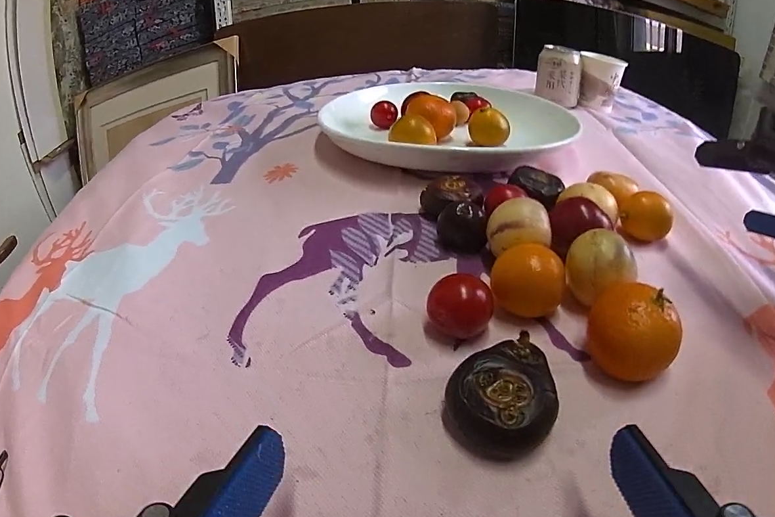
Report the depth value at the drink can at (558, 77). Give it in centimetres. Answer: Roughly 47 centimetres
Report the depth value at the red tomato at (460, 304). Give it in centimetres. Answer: Roughly 18 centimetres
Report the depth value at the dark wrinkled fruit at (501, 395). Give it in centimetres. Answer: Roughly 14 centimetres
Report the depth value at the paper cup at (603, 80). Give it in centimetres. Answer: Roughly 47 centimetres
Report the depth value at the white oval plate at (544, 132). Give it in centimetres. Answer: Roughly 38 centimetres
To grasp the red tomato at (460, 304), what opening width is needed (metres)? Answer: Roughly 0.03 metres
